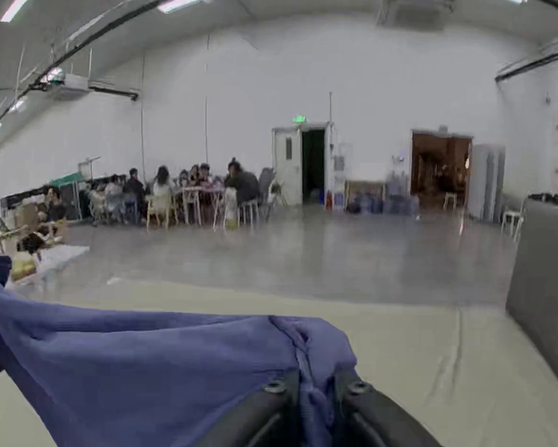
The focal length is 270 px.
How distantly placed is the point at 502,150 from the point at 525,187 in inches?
48.93

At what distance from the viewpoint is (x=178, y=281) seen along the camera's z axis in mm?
2840

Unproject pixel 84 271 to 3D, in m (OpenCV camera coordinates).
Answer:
(-2.812, 0.583, 3.239)

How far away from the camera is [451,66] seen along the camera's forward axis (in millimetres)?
4994

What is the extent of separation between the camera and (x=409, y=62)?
531.4cm

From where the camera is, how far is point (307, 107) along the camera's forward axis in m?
6.305

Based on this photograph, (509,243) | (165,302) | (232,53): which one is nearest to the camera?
(165,302)

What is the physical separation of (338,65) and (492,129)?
4.101m

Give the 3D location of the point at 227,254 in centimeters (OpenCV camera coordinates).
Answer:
(-71.6, 40.6, 366.4)

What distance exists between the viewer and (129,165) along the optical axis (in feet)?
26.385

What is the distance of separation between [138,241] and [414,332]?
474.5 cm

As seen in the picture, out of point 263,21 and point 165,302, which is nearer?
point 165,302

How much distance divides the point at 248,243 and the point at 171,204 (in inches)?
87.15

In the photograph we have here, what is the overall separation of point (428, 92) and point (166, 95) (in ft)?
23.345

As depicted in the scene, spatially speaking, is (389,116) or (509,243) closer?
(509,243)

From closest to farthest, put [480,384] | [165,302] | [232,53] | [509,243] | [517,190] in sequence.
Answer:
[480,384] → [165,302] → [509,243] → [517,190] → [232,53]

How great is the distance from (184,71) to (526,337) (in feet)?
28.664

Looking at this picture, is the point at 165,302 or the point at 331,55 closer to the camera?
the point at 165,302

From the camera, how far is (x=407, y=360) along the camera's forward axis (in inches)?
28.25

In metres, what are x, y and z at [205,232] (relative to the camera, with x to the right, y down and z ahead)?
(-1.335, 0.137, 4.829)

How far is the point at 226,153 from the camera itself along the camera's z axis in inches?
280.34

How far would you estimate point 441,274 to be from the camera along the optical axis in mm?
2663

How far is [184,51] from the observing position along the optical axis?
6.775 meters
